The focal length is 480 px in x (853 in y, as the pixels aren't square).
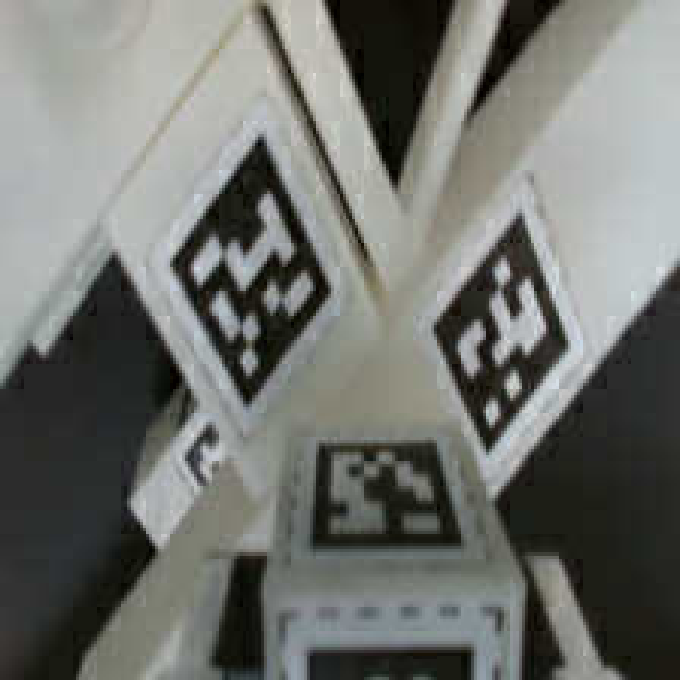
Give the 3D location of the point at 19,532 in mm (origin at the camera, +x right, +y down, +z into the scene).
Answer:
(-130, 44, 191)

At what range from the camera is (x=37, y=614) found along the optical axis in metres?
0.20

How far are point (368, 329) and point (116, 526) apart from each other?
0.490ft

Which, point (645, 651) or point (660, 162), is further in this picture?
point (645, 651)

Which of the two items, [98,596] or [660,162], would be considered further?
[98,596]

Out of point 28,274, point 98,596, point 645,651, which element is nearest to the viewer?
point 28,274

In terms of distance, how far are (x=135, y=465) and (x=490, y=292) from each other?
0.501ft

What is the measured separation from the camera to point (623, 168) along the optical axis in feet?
0.30

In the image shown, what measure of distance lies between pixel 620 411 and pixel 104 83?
20.1 centimetres

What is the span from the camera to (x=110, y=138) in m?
0.08

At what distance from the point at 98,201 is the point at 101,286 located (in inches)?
4.33

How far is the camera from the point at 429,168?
9.5 centimetres

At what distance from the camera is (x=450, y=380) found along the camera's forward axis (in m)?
0.10

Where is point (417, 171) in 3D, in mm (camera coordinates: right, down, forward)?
(15, -18, 96)

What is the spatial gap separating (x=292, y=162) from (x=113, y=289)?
0.404ft

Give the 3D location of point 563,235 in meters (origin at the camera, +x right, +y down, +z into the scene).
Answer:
(0.042, -0.011, 0.092)

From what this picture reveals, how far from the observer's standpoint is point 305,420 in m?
0.09

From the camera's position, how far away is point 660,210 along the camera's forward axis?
9.3 centimetres

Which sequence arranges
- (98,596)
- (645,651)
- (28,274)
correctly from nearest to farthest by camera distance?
1. (28,274)
2. (98,596)
3. (645,651)

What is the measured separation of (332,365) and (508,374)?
0.117 ft

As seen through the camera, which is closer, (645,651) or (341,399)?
(341,399)

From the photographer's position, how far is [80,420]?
18.6 centimetres

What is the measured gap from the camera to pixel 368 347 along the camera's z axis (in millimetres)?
91
